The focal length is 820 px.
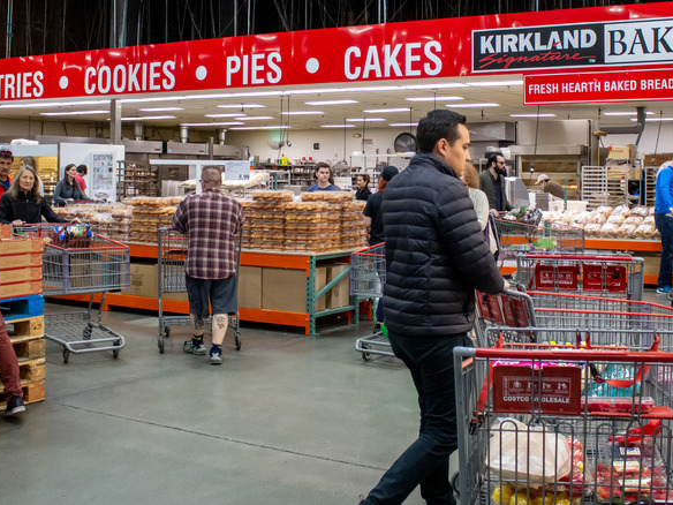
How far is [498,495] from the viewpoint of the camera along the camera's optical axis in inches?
104

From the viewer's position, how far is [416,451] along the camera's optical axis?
310 centimetres

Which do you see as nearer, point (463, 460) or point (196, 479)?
point (463, 460)

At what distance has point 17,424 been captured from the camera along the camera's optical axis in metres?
4.83

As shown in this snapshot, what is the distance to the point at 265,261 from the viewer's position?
26.7 ft

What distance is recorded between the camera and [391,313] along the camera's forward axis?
123 inches

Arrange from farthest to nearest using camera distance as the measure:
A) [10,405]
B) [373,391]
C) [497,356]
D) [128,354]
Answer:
1. [128,354]
2. [373,391]
3. [10,405]
4. [497,356]

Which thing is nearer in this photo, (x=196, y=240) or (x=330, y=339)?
(x=196, y=240)

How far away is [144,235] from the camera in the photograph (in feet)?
29.5

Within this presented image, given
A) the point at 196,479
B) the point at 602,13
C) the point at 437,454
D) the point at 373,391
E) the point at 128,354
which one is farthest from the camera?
the point at 602,13

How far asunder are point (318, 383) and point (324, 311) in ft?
7.04

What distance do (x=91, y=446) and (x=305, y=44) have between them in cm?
842

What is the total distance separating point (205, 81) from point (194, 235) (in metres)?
6.81

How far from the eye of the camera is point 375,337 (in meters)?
7.40

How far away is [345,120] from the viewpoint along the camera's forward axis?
69.7ft

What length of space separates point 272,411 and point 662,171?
7.10 meters

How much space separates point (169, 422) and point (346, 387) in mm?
1432

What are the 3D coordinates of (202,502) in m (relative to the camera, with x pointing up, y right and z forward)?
(-1.12, -0.60, 3.66)

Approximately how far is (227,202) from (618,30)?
5649 millimetres

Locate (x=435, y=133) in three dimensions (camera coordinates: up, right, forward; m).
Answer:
(0.46, 0.38, 3.18)

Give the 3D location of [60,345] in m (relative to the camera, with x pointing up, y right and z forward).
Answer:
(-0.82, -2.44, 7.19)

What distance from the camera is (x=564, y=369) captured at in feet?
8.12

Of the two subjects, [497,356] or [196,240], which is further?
[196,240]
